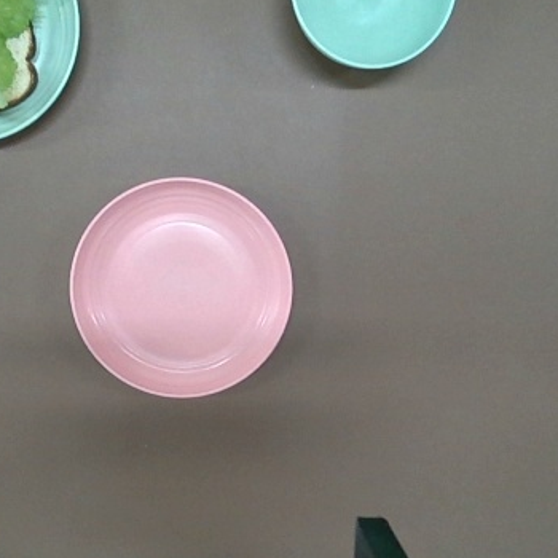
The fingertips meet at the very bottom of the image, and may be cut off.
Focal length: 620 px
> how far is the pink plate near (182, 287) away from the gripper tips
Estimated at 0.419 m.
